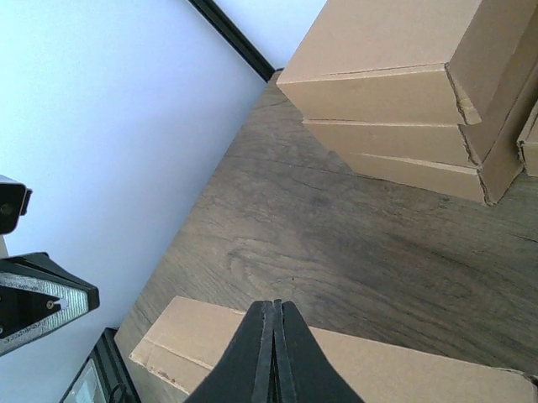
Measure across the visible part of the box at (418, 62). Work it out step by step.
Real size ≈ 19.4 cm
Edges: (289, 62), (508, 62)
Apparent size = 508 − 289 = 219 px
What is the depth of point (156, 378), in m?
0.54
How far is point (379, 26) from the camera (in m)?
0.28
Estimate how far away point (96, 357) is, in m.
0.70
